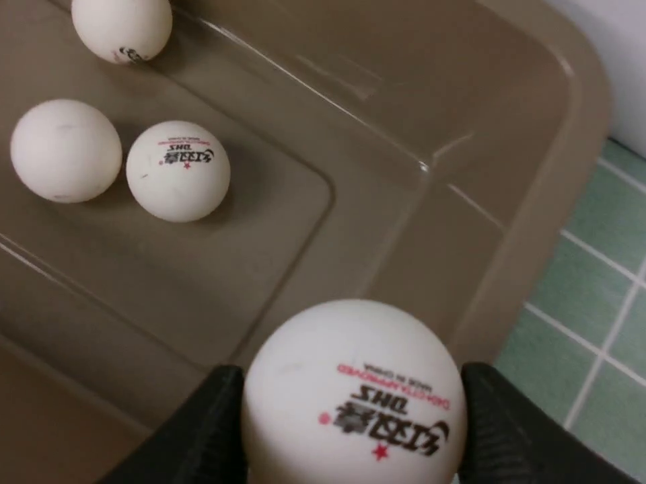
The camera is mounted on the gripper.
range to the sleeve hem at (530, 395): no sleeve hem visible
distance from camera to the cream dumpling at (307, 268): no cream dumpling in view
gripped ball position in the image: (353, 397)
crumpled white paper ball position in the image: no crumpled white paper ball visible
